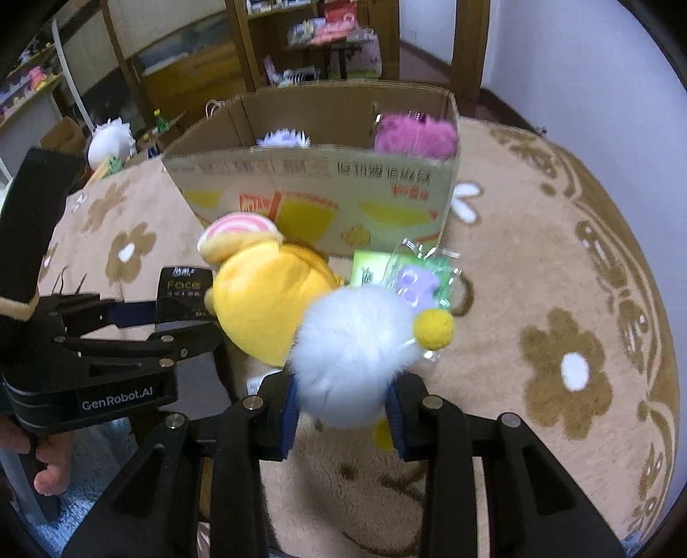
**Question:** Where along the depth axis is the yellow pompom at (434, 329), counting from the camera? (Unit: cm) Use a full sentence.
**Answer:** Along the camera's viewing axis, the yellow pompom at (434, 329) is 8.3cm out.

**Question:** What is the depth value of the pink plush at (412, 135)? (Unit: cm) Use a full sentence.
**Answer:** The pink plush at (412, 135) lies at roughly 13.9cm from the camera.

**Question:** Please tell me the depth of the bagged purple toy at (417, 286) as seen from the camera. (Unit: cm) Use a full sentence.
**Answer:** The bagged purple toy at (417, 286) lies at roughly 16.5cm from the camera.

**Question:** So how far away from us is the spot at (362, 432) in this picture? (Unit: cm) Use a full sentence.
**Answer:** The distance between the lens and the spot at (362, 432) is 16.4cm.

**Question:** I'd like the distance from the camera to the white fluffy plush at (352, 356). (Unit: cm) Use a full sentence.
**Answer:** The distance from the camera to the white fluffy plush at (352, 356) is 9.3cm.

**Question:** The green tissue pack at (372, 268) is less than 40cm from camera, true?
**Answer:** yes

**Question:** Give the depth of the spot at (234, 260) relative to the camera. (Unit: cm) Use a full sentence.
**Answer:** The spot at (234, 260) sits 14.3cm from the camera.

**Question:** Depth to the beige flower-patterned rug at (558, 301), please. (Unit: cm) Use a full sentence.
**Answer:** The depth of the beige flower-patterned rug at (558, 301) is 18.8cm.

